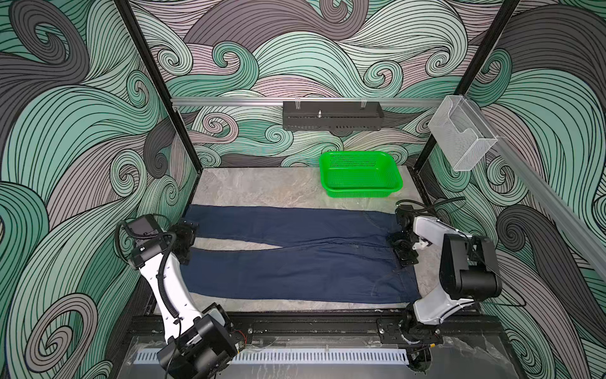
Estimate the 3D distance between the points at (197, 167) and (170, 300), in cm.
94.8
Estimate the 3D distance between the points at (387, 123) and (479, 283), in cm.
80.6
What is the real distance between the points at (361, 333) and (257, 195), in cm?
71.4
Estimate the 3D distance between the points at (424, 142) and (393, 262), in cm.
64.4
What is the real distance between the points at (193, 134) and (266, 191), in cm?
45.1
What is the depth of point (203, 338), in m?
0.386
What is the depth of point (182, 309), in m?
0.412
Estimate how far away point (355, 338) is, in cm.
73.5
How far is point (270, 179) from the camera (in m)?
1.209
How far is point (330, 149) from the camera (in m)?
1.219
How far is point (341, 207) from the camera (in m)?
1.090
